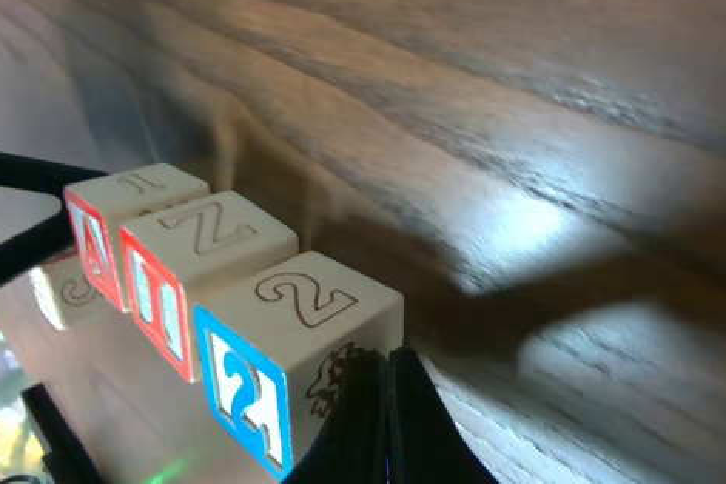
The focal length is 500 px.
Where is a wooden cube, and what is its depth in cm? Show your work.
Position in the image: (110, 199)
Edges: (84, 269), (154, 166)
Span in the image = √((154 − 84)² + (269 − 166)²) = 125 px
Real span ≈ 3.5 cm
Depth = focal length × real span ÷ span in the image = 500 × 3.5 ÷ 125 = 14.0 cm
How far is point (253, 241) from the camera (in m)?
0.114
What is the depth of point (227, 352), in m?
0.091
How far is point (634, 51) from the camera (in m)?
0.060
